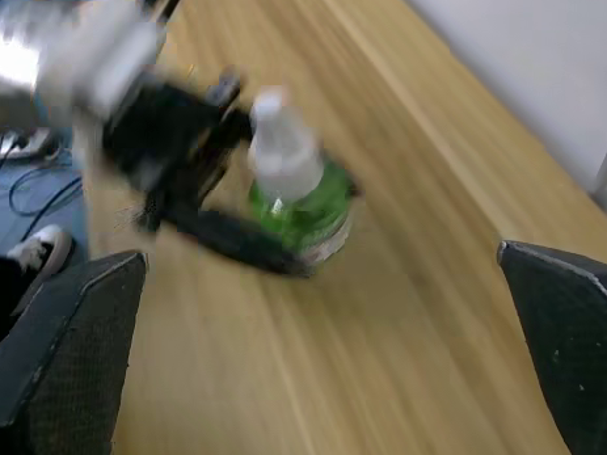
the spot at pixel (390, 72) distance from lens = 37.9 centimetres.
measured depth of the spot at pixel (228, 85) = 24.1 centimetres.
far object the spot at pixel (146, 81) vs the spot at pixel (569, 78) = The spot at pixel (569, 78).
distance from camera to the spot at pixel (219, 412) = 26.8 centimetres.
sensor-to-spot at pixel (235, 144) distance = 25.8 centimetres.
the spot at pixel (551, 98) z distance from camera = 30.3 centimetres.
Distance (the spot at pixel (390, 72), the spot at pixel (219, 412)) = 26.2 centimetres.
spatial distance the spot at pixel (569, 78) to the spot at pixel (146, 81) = 22.7 centimetres.
